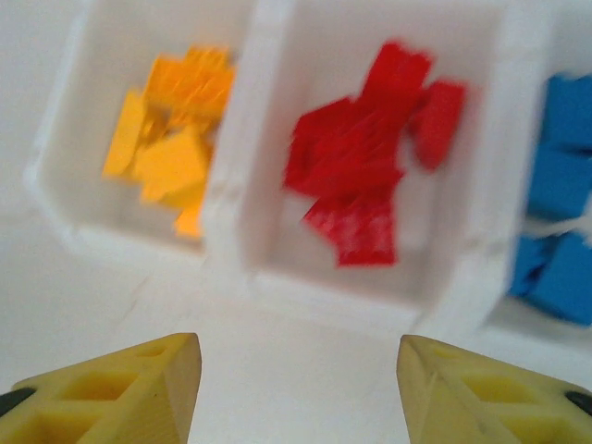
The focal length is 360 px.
**Along the viewing direction, how far away is the tray at (245, 139)?**
0.179 metres

